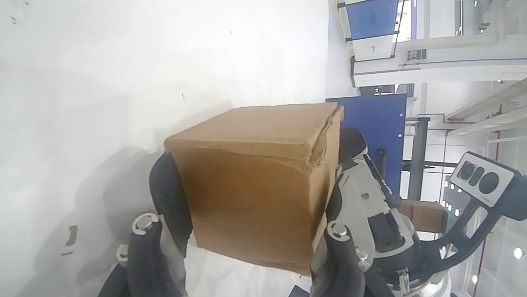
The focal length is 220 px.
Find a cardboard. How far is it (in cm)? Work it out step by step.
Position in the image: (428, 215)
Endpoints: (421, 231), (423, 201)
Apparent size = √((423 − 421)² + (231 − 201)²) = 30 px
True size ≈ 9.3 cm
Depth = focal length × true size ÷ apparent size = 220 × 9.3 ÷ 30 = 68.2 cm
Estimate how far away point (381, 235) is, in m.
0.19
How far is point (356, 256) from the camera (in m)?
0.08
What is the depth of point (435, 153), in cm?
606.9
